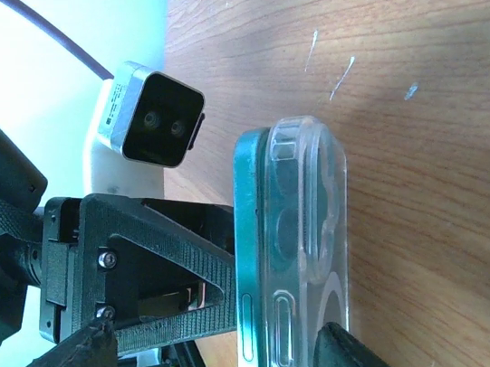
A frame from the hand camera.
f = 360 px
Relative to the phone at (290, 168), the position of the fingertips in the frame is lower.
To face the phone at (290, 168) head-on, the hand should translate 1.8cm right and 4.1cm up.
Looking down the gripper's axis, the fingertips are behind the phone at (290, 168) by 1.5cm.
